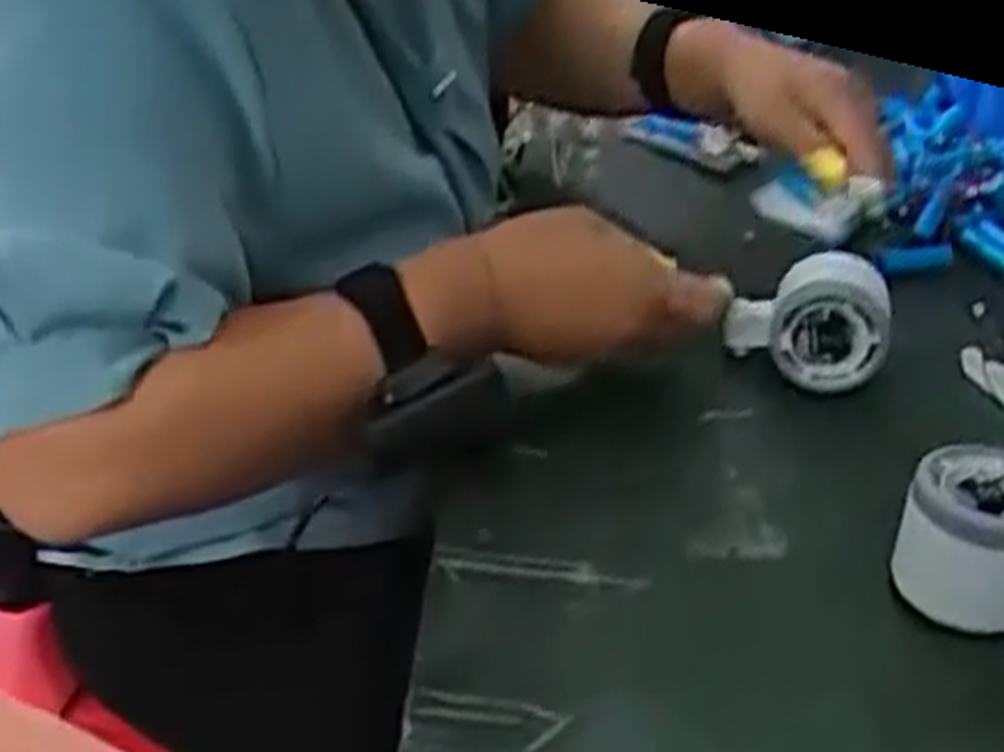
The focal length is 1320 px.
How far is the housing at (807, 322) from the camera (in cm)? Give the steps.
Edge pixels: (722, 325), (892, 325)
True size ≈ 9.5 cm
Apparent size = 892 - 722 = 170 px
Depth = focal length * true size / apparent size = 1320 * 9.5 / 170 = 73.8 cm
